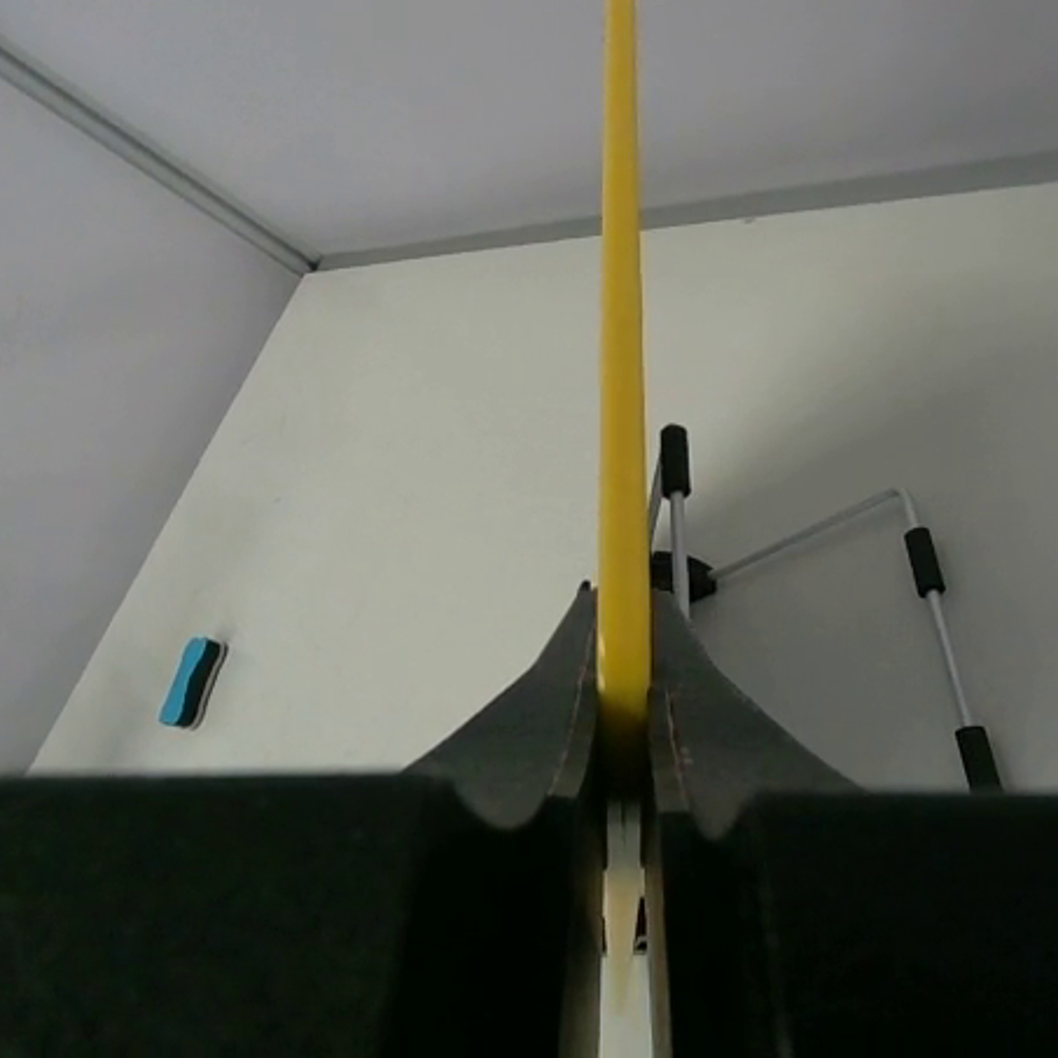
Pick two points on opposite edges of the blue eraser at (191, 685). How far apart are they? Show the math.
Physical size ≈ 6.9 cm
Edges: (176, 726), (209, 641)
Size in the image = √((209 - 176)² + (726 - 641)²) = 91 px
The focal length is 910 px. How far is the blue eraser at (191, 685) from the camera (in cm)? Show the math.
Depth = focal length · physical size / size in the image = 910 · 6.9 / 91 = 69.0 cm
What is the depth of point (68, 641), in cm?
99.6
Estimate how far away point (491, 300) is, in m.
0.705
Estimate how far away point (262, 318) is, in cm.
107.3
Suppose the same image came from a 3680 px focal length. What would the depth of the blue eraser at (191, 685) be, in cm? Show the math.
Depth = focal length · physical size / size in the image = 3680 · 6.9 / 91 = 279.0 cm
